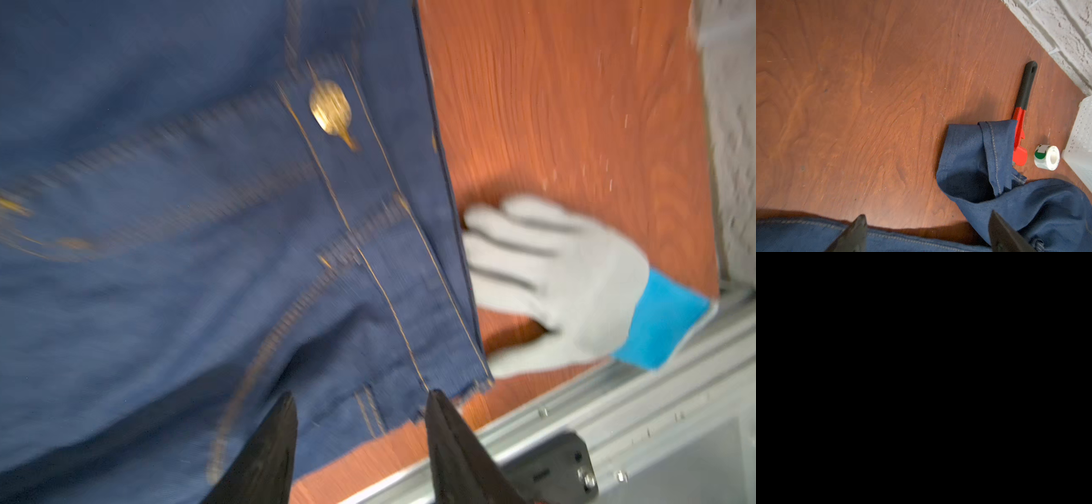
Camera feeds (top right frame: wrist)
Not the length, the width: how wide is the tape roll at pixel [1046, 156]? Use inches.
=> 2.4 inches or so.
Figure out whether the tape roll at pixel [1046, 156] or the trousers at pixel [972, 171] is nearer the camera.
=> I'd say the trousers.
